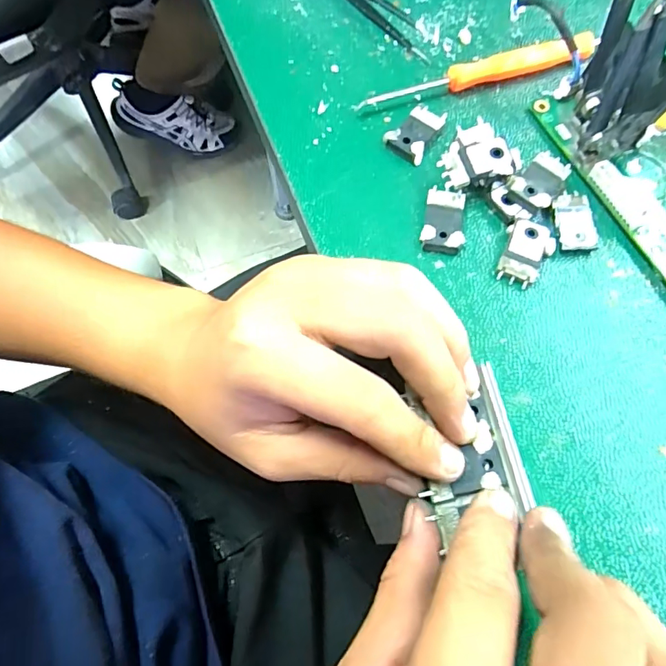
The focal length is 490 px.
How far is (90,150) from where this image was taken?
1201mm

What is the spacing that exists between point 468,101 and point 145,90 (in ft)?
3.291

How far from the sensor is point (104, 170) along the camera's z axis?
118.8 centimetres

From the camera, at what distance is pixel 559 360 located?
0.198 metres

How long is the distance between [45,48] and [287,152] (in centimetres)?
75.3

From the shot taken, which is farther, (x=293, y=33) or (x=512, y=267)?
(x=293, y=33)

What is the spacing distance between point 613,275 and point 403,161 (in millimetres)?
106

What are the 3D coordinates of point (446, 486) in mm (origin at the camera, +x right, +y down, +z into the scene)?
(38, 52, 165)

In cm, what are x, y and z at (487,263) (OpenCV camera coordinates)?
(6.7, -3.0, 21.2)

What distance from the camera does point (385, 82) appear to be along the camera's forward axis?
24.8 centimetres

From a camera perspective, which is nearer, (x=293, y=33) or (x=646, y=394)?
(x=646, y=394)

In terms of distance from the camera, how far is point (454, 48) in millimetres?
259

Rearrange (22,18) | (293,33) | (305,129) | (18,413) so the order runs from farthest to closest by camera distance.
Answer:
1. (22,18)
2. (18,413)
3. (293,33)
4. (305,129)

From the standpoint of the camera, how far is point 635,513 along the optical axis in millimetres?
177

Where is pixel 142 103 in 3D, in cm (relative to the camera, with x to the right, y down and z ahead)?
(-40.4, -48.8, 105.7)

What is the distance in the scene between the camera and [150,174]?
1.146m

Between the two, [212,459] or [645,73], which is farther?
[212,459]

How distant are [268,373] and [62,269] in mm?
174

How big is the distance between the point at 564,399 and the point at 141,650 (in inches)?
10.29

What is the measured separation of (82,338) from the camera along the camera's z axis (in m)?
0.232

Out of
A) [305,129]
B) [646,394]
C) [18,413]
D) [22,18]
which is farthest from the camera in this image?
[22,18]

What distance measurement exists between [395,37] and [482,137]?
0.273 ft

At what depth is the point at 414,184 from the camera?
22.6 centimetres
